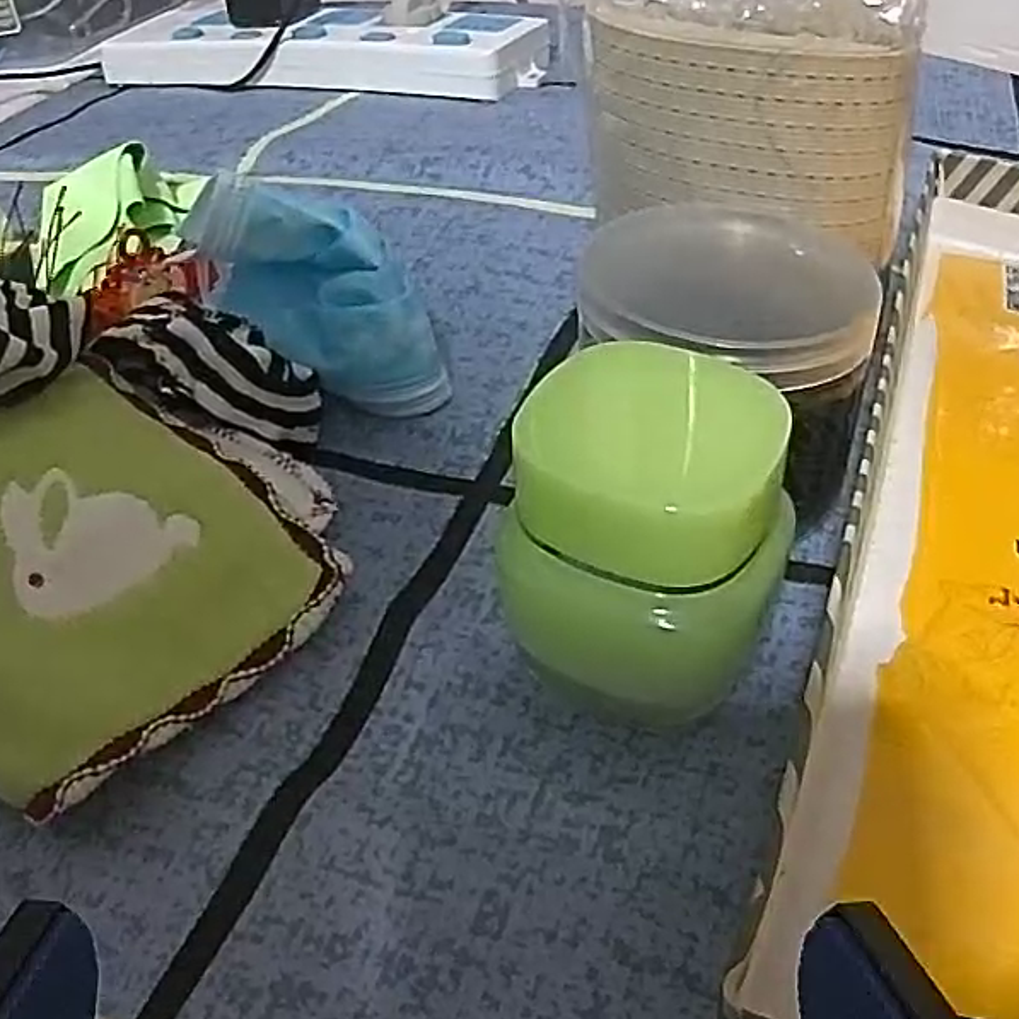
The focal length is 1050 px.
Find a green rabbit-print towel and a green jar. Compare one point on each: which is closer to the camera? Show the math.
Green rabbit-print towel: at (53, 589), depth: about 21.1 cm
Green jar: at (642, 555), depth: about 17.6 cm
Depths: 17.6 < 21.1
Closer to the camera: green jar
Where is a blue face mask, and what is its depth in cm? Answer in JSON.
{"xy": [343, 299], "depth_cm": 26.1}
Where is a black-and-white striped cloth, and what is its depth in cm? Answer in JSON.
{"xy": [2, 342], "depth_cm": 22.2}
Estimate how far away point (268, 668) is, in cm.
22.6
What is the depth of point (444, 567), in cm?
24.5
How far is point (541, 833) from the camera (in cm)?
19.5
